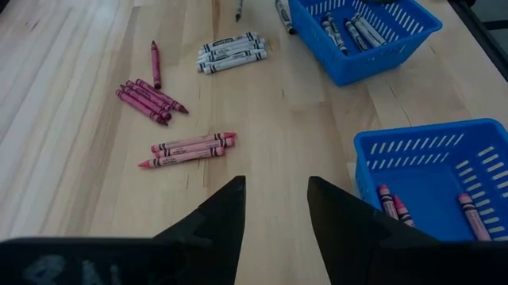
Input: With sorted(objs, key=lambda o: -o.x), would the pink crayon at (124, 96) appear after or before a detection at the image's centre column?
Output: after
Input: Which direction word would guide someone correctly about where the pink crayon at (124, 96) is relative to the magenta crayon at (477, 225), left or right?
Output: left
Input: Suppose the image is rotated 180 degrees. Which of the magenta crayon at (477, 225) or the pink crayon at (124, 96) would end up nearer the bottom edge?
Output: the pink crayon
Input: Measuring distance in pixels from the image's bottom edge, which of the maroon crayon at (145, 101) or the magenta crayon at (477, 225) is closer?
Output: the magenta crayon
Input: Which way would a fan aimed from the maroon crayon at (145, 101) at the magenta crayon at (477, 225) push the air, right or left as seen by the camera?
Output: right
